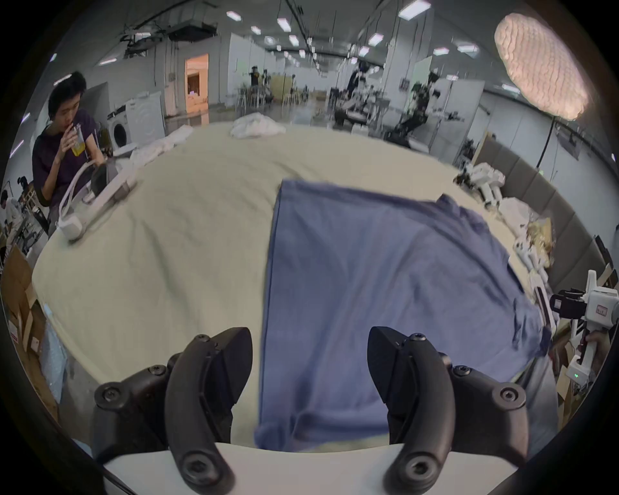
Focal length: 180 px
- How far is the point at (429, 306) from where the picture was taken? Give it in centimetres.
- 22.4 cm.
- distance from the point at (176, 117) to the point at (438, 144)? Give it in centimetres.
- 736.3 cm.
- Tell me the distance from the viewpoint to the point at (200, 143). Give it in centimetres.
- 55.4 cm.
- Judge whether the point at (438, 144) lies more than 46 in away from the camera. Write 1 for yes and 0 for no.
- 1
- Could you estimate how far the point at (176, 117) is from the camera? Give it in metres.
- 3.936 m.
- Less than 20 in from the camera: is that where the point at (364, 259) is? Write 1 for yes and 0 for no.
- 1
